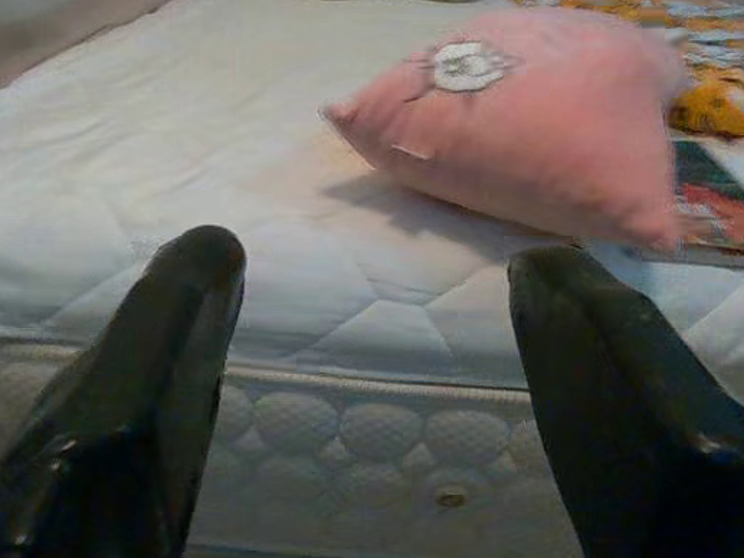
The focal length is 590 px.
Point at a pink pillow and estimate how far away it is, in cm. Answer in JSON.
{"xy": [528, 120], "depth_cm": 41.5}
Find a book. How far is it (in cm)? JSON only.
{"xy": [730, 230], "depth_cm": 47.9}
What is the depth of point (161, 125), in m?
0.631
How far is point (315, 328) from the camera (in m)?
0.440
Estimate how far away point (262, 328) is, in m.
0.443
